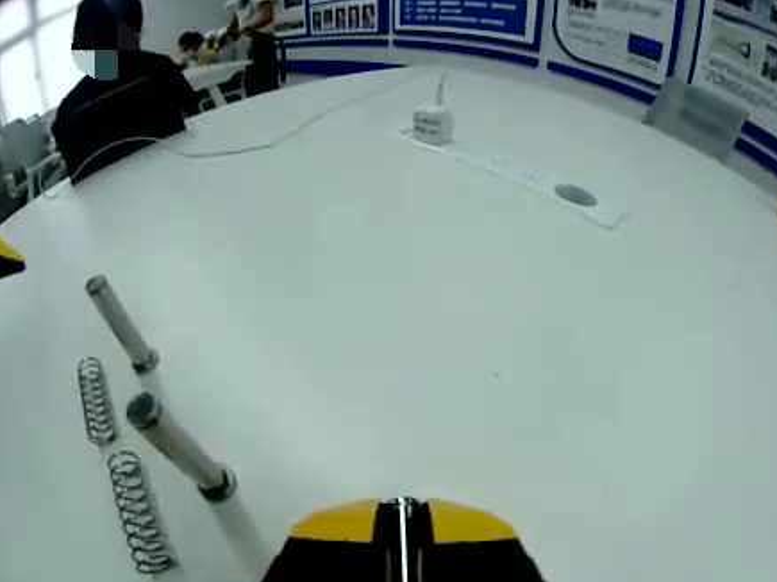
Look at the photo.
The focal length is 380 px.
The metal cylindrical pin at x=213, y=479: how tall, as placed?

about 5.7 centimetres

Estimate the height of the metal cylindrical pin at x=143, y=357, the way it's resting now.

about 5.7 centimetres

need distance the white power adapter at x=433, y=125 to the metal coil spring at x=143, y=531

about 40.0 centimetres

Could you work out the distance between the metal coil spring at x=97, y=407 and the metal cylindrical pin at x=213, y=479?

about 8.7 centimetres

